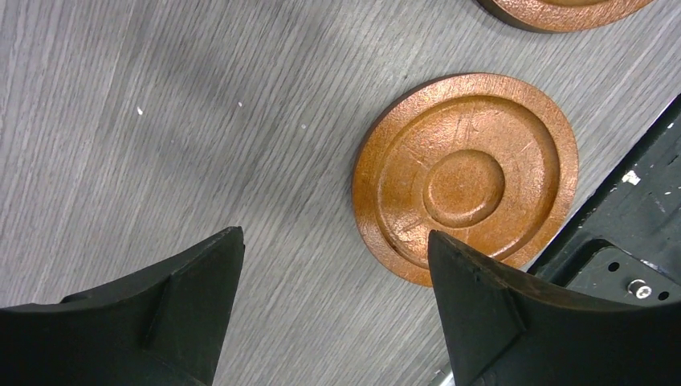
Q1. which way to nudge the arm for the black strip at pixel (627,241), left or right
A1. Right for the black strip at pixel (627,241).

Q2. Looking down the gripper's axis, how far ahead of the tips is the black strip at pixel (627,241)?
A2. 2.1 centimetres from the fingertips.

